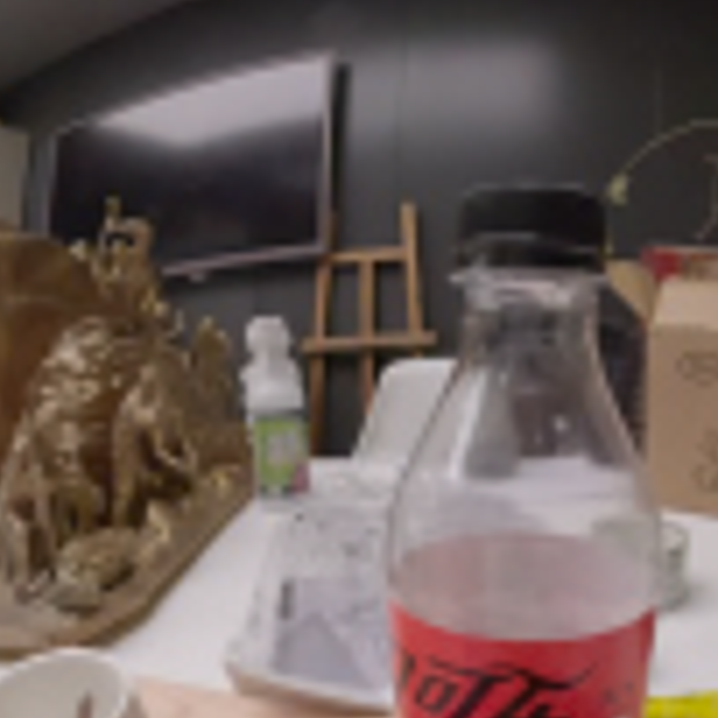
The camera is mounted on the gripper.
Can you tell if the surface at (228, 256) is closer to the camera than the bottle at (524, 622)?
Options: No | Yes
No

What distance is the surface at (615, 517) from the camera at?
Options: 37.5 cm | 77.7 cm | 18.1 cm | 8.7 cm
8.7 cm

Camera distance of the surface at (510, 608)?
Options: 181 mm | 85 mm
85 mm

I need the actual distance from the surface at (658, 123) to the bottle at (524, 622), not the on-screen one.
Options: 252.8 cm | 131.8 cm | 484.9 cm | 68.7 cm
252.8 cm

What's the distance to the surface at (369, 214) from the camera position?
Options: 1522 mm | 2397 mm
2397 mm

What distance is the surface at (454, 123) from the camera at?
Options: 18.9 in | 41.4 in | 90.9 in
90.9 in

